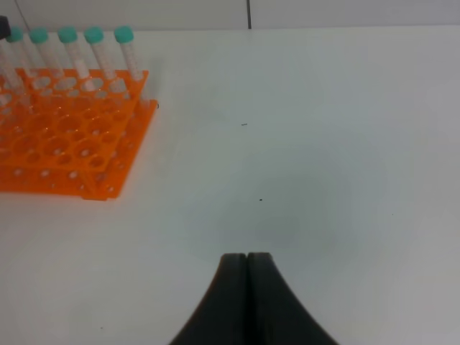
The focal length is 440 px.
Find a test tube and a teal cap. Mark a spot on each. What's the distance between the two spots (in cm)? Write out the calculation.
Test tube: at (93, 34), depth ≈ 50.7 cm
Teal cap: at (123, 32), depth ≈ 50.2 cm
Offset across the image ≈ 3.6 cm
Depth offset = 50.7 − 50.2 = 0.5 cm
Straight-line distance = √(offset across the image² + depth offset²) = √(3.6² + 0.5²) = 3.6 cm
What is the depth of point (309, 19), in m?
0.686
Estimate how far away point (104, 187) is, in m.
0.487
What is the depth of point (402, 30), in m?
0.669
